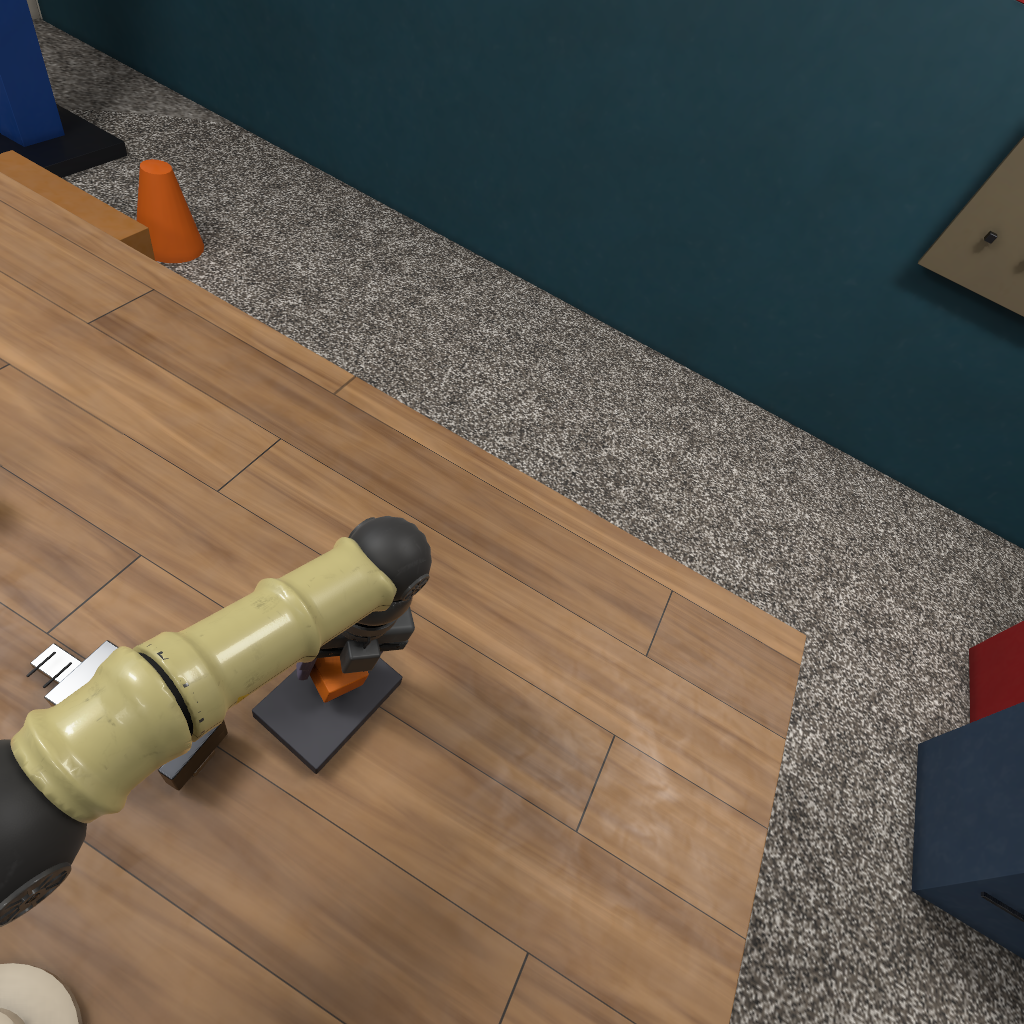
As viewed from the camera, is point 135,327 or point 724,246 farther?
point 724,246

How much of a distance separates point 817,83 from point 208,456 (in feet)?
7.18

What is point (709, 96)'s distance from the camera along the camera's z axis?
7.034 ft

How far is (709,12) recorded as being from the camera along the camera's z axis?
2001 mm

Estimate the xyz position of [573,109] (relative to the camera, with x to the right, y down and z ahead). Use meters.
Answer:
(0.231, -1.510, 2.361)

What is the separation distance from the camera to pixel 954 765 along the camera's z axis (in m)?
1.77

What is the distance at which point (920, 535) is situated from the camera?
2.56 m

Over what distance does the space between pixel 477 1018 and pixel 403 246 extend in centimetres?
283.1

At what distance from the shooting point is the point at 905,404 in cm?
251.0

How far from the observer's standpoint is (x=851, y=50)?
190.8 centimetres

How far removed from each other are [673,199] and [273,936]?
8.385ft

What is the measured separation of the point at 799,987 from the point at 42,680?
5.548 feet

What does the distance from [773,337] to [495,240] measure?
4.226ft

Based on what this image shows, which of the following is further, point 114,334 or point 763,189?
point 763,189

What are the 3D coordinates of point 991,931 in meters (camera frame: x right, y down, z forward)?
(1.235, 1.080, 1.621)

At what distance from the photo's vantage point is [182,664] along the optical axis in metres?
0.40

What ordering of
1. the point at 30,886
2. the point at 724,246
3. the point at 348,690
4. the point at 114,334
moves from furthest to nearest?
1. the point at 724,246
2. the point at 114,334
3. the point at 348,690
4. the point at 30,886

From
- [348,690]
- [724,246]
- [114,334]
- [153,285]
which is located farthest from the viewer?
[724,246]

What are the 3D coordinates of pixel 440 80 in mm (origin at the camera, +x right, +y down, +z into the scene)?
(-285, -1722, 2512)

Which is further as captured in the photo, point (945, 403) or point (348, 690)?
point (945, 403)

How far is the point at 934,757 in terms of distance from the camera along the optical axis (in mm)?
1855

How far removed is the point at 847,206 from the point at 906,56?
426mm

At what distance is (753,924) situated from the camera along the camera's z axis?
1522mm
